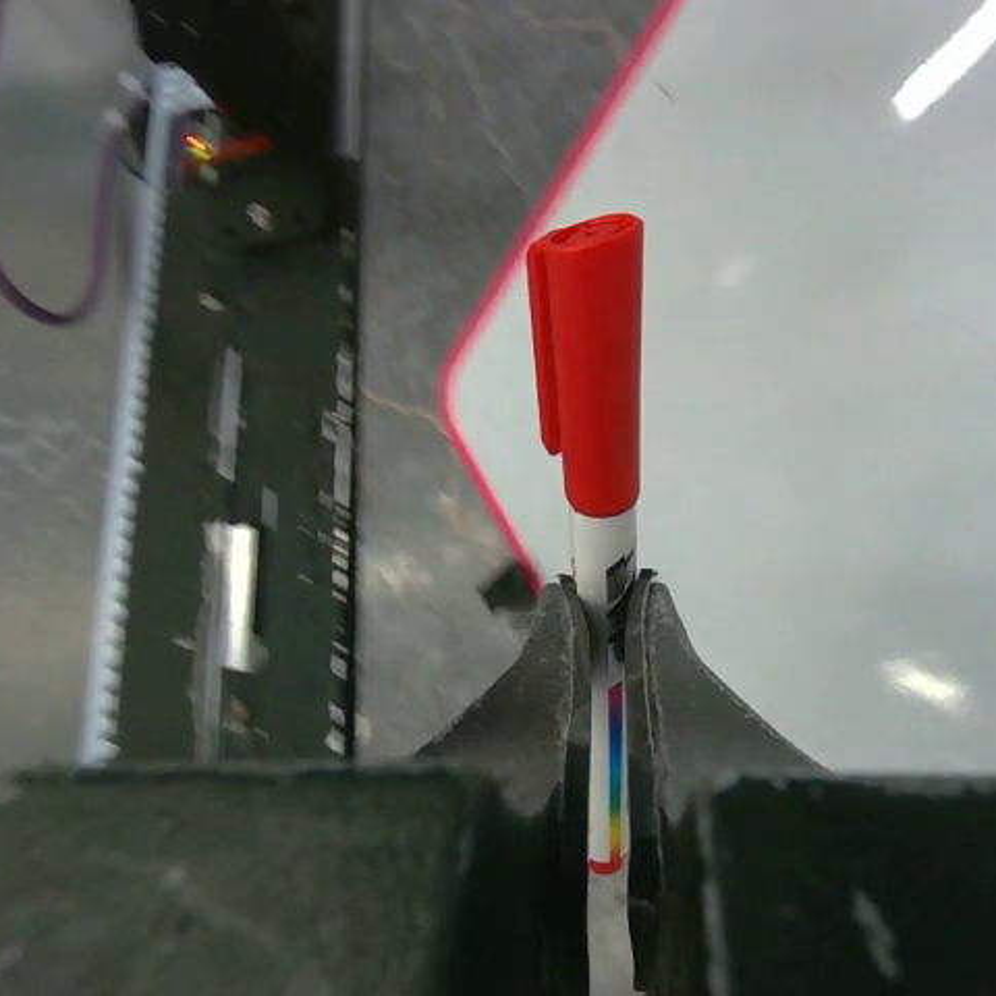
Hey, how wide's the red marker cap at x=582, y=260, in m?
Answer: I'd put it at 0.014 m.
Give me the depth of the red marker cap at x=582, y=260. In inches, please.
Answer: Somewhere near 4.1 in.
